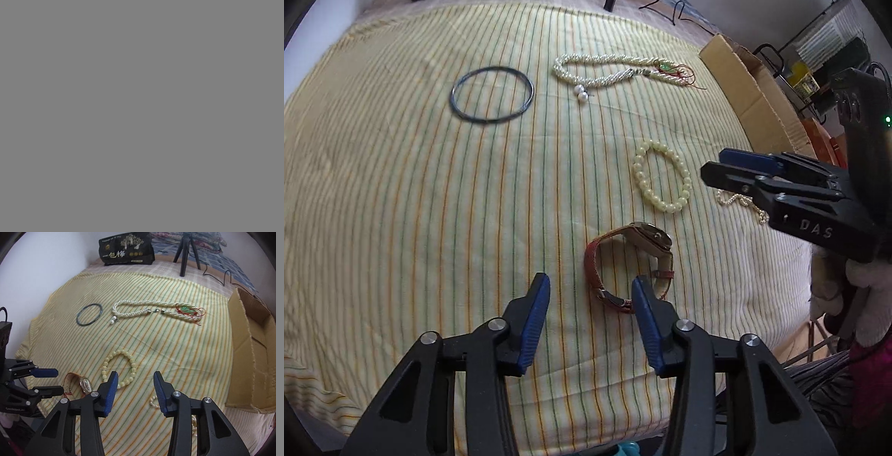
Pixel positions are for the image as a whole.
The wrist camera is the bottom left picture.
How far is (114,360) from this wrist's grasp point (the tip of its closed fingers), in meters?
0.06

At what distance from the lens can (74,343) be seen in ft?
0.66

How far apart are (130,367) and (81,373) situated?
0.09 metres

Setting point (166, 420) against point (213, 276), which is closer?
point (166, 420)

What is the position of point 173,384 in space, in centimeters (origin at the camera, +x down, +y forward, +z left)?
(5.5, 14.1, -5.5)

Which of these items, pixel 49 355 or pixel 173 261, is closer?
pixel 49 355

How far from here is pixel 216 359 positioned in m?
0.14

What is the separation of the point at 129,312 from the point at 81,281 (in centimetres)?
30.4

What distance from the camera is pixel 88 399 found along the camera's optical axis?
0.220ft

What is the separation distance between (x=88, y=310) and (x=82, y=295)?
0.301 feet

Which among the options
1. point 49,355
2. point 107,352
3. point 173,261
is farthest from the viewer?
point 173,261

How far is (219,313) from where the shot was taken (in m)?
0.18

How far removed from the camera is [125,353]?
6.65 inches

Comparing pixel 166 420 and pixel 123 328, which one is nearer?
pixel 166 420

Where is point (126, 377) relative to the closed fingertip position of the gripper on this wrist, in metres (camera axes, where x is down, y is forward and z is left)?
(0.010, 0.028, 0.015)

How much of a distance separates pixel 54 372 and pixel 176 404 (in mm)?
201

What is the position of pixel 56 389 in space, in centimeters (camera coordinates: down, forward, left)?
(6.5, 12.0, 12.1)

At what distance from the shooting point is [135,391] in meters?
0.15

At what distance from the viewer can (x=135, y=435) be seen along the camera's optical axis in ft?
0.38

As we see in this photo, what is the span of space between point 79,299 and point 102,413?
316mm

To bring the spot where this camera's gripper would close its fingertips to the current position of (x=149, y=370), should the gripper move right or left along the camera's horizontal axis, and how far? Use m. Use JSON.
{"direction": "right", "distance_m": 0.019}

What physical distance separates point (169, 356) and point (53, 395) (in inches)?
7.74

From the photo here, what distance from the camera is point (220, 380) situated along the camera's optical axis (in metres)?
0.13

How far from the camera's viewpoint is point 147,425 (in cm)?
12.1

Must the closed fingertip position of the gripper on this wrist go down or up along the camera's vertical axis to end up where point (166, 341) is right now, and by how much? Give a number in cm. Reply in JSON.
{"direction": "up", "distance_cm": 4.5}

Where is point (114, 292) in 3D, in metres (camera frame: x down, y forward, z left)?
(-0.143, 0.253, 0.056)

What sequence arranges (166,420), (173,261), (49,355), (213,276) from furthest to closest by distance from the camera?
1. (173,261)
2. (213,276)
3. (49,355)
4. (166,420)
